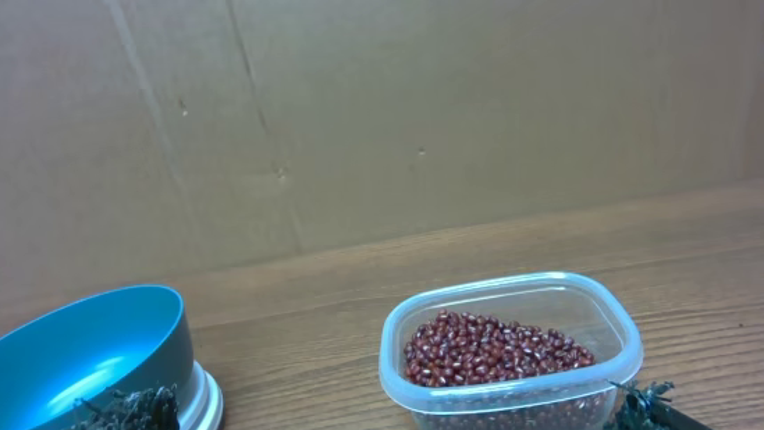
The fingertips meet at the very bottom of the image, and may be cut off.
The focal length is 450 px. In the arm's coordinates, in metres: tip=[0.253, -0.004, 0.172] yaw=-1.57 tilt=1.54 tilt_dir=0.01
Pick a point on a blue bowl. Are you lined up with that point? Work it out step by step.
Blue bowl: at (107, 345)
Where the gripper would land if lowered vertically: below the image
Error right in the image ~ -0.285 m
Error up in the image ~ 0.241 m
Image right, in the arm's axes = (cos(yaw), sin(yaw)) = (cos(-1.57), sin(-1.57)) = (0.001, -1.000)
Image up, in the arm's axes = (-sin(yaw), cos(yaw)) = (1.000, 0.001)
Move = error right * image right + error up * image up = -0.285 * (0.001, -1.000) + 0.241 * (1.000, 0.001) = (0.241, 0.285) m
New position = tip + move = (0.253, -0.004) + (0.241, 0.285) = (0.494, 0.281) m
Length of the move = sqrt(0.241**2 + 0.285**2) = 0.373 m
Lined up (within 0.02 m)? 0.373 >= 0.02, so no
